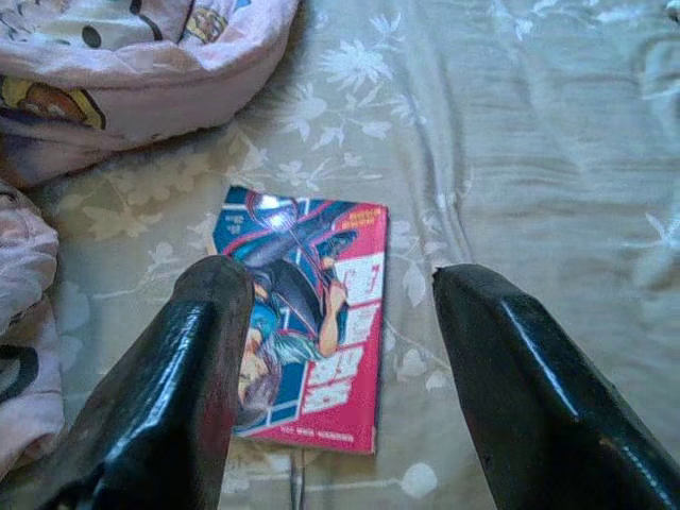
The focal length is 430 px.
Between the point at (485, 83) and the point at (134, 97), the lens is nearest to the point at (134, 97).
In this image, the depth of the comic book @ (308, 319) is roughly 31 cm.
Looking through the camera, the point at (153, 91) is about 36 cm away.
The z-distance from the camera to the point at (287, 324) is 31 cm.
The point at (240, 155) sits 41 cm from the camera.
